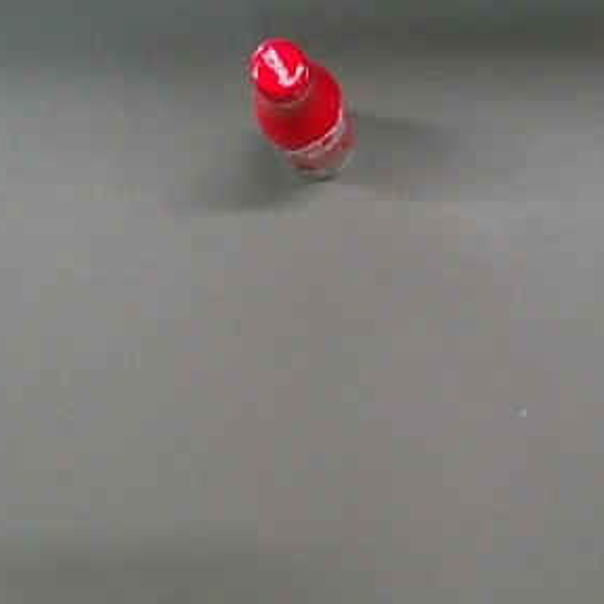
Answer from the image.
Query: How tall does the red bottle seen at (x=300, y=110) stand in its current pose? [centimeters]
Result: 16.3 cm
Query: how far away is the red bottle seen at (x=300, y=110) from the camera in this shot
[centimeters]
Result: 43.7 cm
